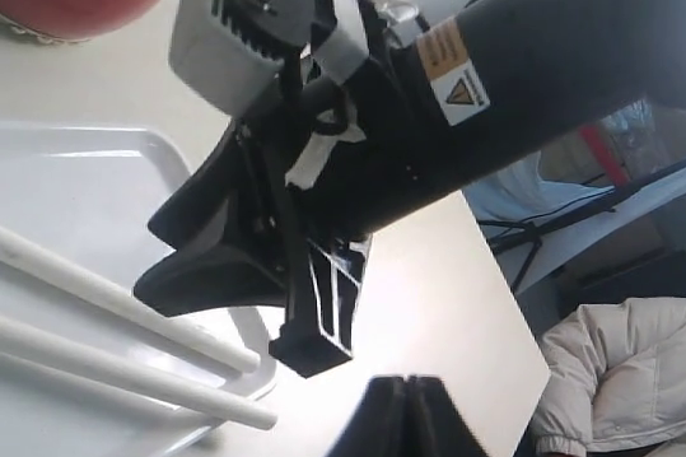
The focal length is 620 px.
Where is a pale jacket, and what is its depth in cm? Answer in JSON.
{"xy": [649, 372], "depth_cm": 120.9}
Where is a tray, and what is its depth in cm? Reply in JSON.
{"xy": [80, 187], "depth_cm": 36.2}
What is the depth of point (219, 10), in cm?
17.3
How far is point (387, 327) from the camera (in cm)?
59.3
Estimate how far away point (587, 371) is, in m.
1.235
